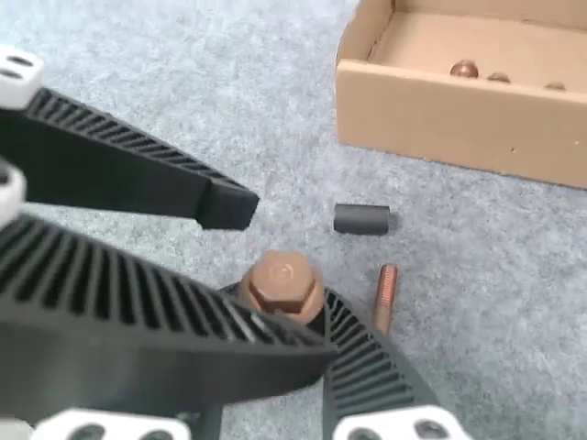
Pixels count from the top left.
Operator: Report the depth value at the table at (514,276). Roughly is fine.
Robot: I'd estimate 0.24 meters.
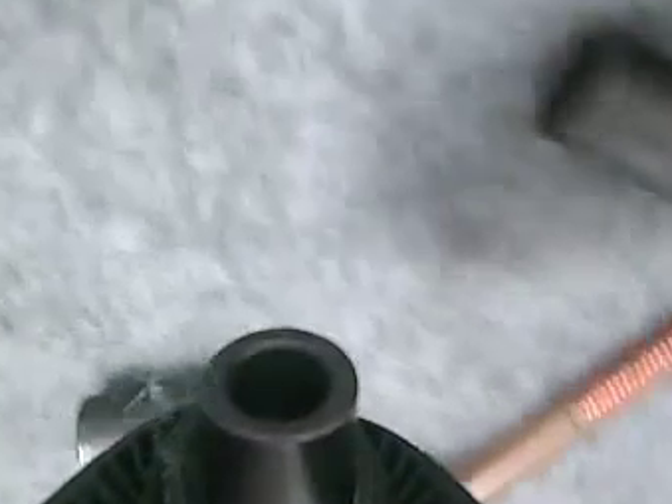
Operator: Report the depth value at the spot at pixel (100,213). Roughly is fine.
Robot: I'd estimate 0.15 meters.
